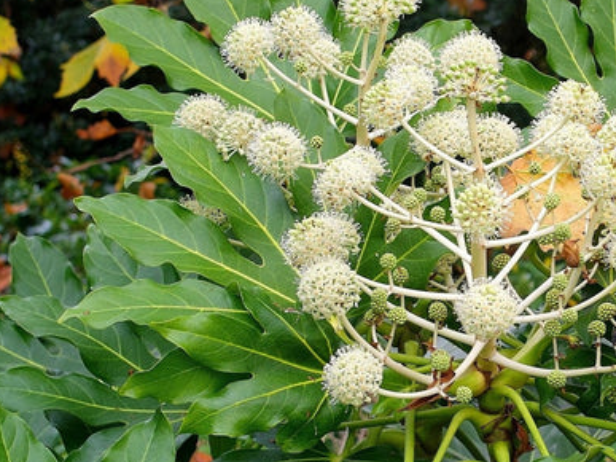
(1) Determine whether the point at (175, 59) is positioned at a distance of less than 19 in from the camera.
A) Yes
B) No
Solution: B
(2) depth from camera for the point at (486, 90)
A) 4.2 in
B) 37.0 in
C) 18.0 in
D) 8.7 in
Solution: B
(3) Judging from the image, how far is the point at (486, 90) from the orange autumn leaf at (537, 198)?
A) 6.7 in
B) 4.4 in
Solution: B
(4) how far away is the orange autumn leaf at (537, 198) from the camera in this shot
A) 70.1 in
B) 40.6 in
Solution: B
